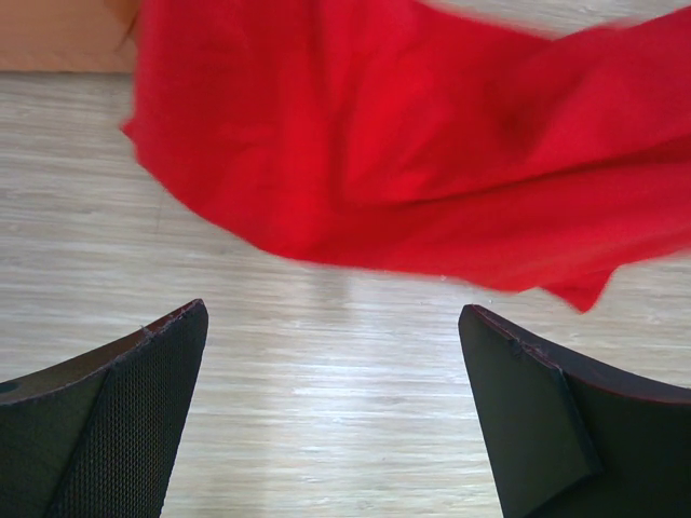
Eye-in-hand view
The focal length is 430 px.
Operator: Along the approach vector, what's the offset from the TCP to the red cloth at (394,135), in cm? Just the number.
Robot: 19.6
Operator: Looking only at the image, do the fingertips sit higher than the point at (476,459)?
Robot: yes
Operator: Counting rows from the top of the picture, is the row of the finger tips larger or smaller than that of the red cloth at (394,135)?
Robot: larger
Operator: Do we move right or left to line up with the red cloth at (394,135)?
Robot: right
